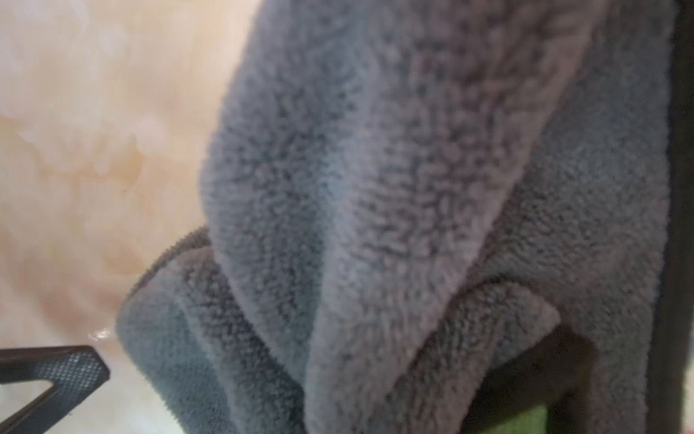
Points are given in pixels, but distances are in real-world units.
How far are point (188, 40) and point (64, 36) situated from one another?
0.063 metres

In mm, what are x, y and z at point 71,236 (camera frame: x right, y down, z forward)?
(-125, 9, 159)

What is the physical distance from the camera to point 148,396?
154 mm

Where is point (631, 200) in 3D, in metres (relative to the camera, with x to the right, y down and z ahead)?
(0.069, -0.004, 0.069)

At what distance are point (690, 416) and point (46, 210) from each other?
0.839 ft

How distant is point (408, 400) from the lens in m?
0.066

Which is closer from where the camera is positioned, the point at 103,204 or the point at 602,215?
the point at 602,215

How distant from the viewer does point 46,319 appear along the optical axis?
17.4 cm

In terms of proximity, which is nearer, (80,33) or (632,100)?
(632,100)

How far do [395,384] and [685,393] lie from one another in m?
0.081

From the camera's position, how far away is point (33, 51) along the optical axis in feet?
0.501

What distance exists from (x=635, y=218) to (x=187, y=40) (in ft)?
0.492

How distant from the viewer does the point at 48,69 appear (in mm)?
151

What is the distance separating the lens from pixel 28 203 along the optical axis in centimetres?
16.7

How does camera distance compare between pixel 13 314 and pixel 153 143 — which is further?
pixel 13 314

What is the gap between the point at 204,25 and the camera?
0.119m

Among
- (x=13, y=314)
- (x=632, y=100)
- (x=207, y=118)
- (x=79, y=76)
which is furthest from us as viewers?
(x=13, y=314)

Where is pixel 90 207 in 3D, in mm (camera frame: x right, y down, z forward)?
(-112, -3, 152)

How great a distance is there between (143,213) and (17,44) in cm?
8.9

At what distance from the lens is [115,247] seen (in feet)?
0.489

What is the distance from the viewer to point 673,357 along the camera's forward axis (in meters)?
0.074

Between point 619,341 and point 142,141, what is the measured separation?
0.577 feet

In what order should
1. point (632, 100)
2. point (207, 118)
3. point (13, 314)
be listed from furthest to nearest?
point (13, 314) > point (207, 118) > point (632, 100)
